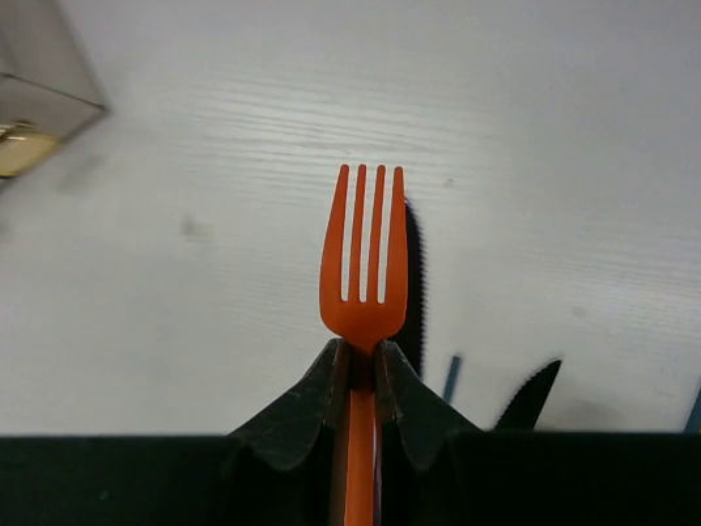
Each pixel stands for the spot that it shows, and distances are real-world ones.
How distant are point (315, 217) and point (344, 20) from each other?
107 mm

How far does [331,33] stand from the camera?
28.1 cm

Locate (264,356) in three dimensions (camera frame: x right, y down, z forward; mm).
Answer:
(-49, 53, 294)

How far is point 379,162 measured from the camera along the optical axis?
274mm

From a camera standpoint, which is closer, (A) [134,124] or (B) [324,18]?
(B) [324,18]

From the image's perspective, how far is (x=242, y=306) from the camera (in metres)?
0.297

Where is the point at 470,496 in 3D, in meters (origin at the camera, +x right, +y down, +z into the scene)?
(0.009, 0.017, 0.036)

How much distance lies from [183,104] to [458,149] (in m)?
0.163

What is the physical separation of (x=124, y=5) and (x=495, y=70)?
0.226 meters

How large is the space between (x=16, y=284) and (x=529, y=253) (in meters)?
0.325

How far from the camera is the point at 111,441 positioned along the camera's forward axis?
0.034 m

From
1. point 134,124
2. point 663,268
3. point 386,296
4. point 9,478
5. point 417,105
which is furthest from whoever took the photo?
point 134,124

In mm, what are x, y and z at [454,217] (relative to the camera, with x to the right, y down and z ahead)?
(53, -23, 263)

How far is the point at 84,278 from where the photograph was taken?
1.079ft

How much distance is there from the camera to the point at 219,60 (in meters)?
0.300

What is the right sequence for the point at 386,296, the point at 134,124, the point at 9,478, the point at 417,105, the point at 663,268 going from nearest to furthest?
the point at 9,478, the point at 386,296, the point at 663,268, the point at 417,105, the point at 134,124

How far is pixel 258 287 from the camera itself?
0.295m

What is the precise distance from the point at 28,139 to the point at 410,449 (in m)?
0.338

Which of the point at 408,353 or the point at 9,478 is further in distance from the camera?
the point at 408,353

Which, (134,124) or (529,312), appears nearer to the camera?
(529,312)

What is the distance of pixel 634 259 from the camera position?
0.785 feet

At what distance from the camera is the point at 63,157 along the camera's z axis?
330 millimetres

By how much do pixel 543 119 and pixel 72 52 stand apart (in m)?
0.286
